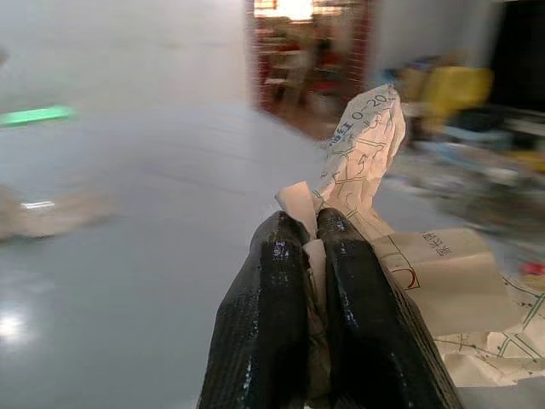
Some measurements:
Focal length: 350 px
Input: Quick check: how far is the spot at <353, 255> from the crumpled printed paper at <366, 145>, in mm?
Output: 58 mm
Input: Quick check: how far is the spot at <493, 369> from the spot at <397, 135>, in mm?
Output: 75 mm
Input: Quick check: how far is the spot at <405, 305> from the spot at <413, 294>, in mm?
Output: 17 mm
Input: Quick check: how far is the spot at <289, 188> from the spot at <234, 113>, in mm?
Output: 883 mm
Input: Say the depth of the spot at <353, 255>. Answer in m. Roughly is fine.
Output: 0.07 m
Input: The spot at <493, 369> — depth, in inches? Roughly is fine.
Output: 3 in
